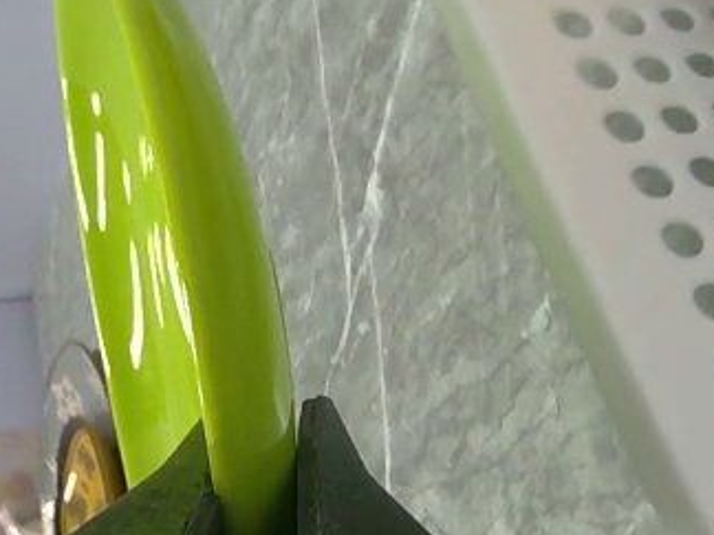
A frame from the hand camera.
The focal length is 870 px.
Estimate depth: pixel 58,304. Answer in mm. 882 millimetres
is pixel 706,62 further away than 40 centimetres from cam no
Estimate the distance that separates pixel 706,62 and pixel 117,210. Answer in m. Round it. 0.14 metres
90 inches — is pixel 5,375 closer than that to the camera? yes
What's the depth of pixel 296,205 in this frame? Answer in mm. 409 millimetres
